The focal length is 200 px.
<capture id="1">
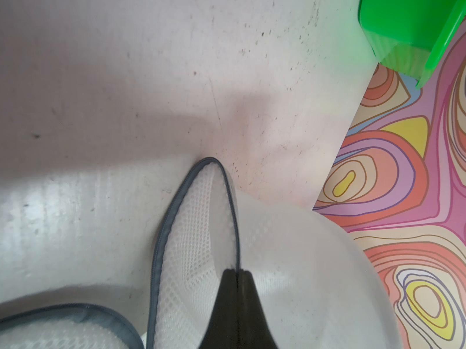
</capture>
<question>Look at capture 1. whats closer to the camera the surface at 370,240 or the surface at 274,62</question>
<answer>The surface at 274,62</answer>
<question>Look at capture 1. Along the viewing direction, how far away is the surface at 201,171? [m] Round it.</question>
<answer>Around 0.13m</answer>
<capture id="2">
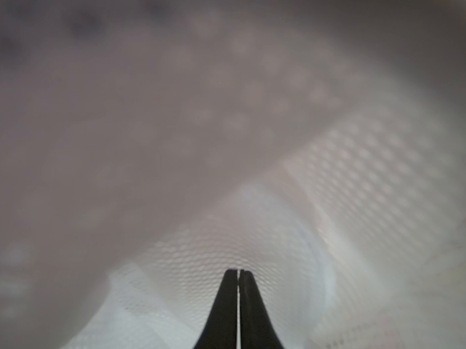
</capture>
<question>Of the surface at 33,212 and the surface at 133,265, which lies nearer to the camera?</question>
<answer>The surface at 33,212</answer>
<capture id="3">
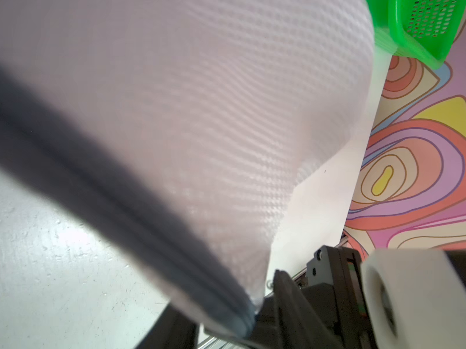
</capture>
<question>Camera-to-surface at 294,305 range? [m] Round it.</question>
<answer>Around 0.07m</answer>
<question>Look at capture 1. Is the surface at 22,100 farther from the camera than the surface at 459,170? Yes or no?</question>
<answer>No</answer>
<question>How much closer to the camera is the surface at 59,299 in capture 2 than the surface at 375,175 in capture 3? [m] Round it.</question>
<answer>0.48m</answer>
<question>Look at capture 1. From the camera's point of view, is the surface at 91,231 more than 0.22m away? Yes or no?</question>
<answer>No</answer>
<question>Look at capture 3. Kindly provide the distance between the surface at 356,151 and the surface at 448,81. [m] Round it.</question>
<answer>Around 0.25m</answer>
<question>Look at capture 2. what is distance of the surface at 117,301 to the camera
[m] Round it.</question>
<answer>Around 0.13m</answer>
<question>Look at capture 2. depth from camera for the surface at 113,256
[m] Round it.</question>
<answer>Around 0.11m</answer>
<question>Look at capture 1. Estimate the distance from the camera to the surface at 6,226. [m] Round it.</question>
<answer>Around 0.07m</answer>
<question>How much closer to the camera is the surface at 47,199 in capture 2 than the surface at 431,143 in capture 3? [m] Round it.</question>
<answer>0.40m</answer>
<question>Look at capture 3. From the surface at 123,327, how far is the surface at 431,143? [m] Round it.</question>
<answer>Around 0.72m</answer>
